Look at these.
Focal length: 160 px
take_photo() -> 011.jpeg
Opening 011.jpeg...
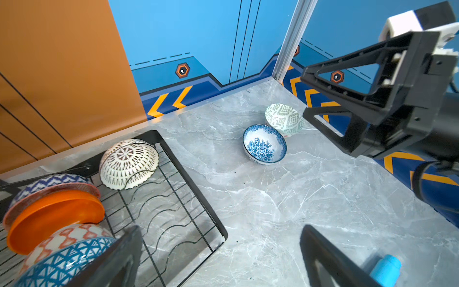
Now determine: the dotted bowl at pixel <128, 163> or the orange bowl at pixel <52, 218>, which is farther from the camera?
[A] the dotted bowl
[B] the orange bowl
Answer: [A] the dotted bowl
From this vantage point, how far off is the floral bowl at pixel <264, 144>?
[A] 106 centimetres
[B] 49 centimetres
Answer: [B] 49 centimetres
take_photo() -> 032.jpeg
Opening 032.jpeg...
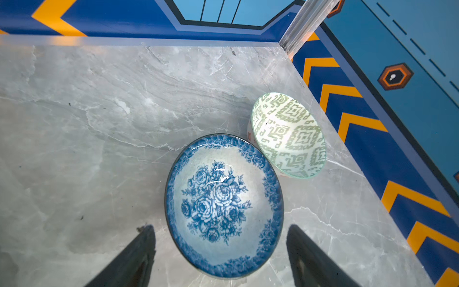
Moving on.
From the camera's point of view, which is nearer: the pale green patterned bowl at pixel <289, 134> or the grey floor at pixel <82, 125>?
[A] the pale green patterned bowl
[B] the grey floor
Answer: [B] the grey floor
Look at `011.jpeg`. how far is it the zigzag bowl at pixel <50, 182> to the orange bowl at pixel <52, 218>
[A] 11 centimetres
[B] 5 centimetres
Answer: [B] 5 centimetres
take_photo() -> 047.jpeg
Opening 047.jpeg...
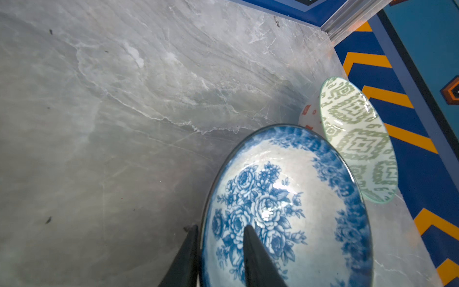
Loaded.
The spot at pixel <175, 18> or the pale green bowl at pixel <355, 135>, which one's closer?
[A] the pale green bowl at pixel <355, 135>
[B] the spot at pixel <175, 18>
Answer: [B] the spot at pixel <175, 18>
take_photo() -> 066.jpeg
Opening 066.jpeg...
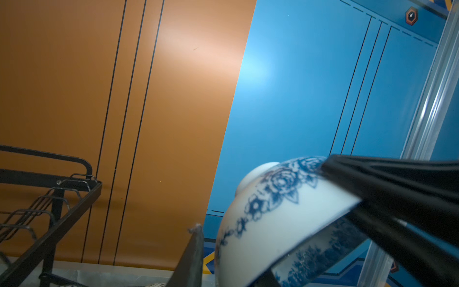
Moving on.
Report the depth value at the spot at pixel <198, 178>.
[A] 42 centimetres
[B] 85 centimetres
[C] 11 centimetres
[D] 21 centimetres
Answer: [A] 42 centimetres
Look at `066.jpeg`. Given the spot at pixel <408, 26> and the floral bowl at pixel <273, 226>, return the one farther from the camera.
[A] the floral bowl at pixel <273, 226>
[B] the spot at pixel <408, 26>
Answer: [B] the spot at pixel <408, 26>
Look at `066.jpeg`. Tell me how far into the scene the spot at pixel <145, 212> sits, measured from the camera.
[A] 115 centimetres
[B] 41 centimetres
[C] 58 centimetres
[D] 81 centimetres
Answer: [B] 41 centimetres
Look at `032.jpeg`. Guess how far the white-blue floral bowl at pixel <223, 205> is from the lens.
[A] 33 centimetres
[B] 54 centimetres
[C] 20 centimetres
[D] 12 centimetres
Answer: [C] 20 centimetres
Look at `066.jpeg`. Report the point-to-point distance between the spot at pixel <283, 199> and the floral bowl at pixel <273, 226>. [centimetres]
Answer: 1 centimetre
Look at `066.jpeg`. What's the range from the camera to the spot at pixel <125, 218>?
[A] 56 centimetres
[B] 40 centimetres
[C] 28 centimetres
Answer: [B] 40 centimetres
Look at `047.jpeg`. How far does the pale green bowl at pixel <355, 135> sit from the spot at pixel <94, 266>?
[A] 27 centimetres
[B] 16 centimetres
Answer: [A] 27 centimetres
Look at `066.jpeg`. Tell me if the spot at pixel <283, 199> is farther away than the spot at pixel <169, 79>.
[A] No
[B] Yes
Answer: [A] No
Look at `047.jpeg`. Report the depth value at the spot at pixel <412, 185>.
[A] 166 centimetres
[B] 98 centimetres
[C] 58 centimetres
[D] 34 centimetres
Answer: [D] 34 centimetres
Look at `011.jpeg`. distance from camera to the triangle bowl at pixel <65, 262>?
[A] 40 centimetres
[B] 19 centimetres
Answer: [B] 19 centimetres
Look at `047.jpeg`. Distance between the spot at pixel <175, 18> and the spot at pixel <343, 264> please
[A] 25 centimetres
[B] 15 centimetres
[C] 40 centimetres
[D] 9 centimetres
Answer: [A] 25 centimetres
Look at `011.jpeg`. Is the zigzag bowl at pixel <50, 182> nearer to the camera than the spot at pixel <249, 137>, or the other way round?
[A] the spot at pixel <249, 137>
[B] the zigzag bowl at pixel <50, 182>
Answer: [B] the zigzag bowl at pixel <50, 182>
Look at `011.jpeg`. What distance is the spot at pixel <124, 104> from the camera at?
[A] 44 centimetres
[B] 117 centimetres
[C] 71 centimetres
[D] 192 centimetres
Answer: [A] 44 centimetres
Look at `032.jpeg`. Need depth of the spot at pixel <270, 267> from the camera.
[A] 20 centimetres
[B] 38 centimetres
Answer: [A] 20 centimetres
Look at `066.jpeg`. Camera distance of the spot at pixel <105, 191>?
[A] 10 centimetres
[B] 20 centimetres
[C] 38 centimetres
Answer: [C] 38 centimetres
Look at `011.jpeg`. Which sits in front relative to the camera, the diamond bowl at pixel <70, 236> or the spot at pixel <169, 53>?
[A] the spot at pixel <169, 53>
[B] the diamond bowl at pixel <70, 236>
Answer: [B] the diamond bowl at pixel <70, 236>
